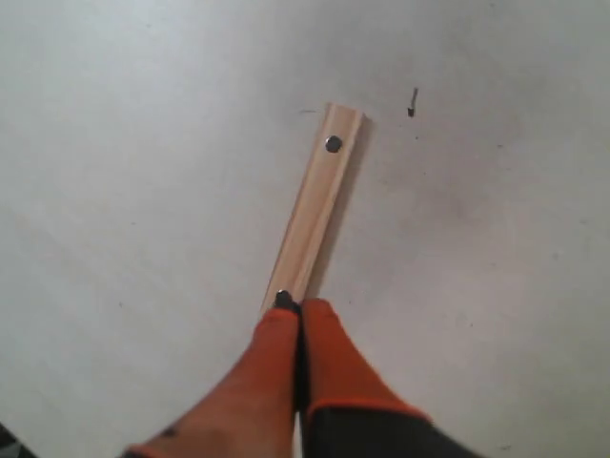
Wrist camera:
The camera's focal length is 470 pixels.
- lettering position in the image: lettering not visible
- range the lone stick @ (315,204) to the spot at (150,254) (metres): 0.089
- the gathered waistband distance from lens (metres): no gathered waistband visible
